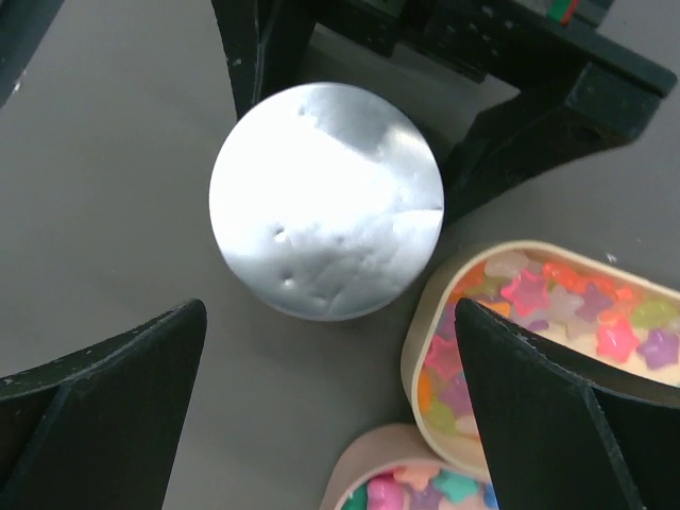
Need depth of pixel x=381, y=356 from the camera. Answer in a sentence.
In this image, the depth of pixel x=381, y=356 is roughly 21.4 cm.
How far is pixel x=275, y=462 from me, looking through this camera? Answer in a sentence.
The scene depth at pixel x=275, y=462 is 21.5 cm.
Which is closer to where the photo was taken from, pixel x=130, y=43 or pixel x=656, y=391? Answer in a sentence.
In the depth comparison of pixel x=130, y=43 and pixel x=656, y=391, the closer one is pixel x=656, y=391.
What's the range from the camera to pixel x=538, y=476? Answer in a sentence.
The range from the camera to pixel x=538, y=476 is 8.9 cm.
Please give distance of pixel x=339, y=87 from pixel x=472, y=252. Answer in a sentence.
Measured in 3D, the distance from pixel x=339, y=87 to pixel x=472, y=252 is 9.0 cm.
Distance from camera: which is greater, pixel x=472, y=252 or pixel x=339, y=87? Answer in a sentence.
In this photo, of pixel x=472, y=252 and pixel x=339, y=87, the more distant one is pixel x=472, y=252.
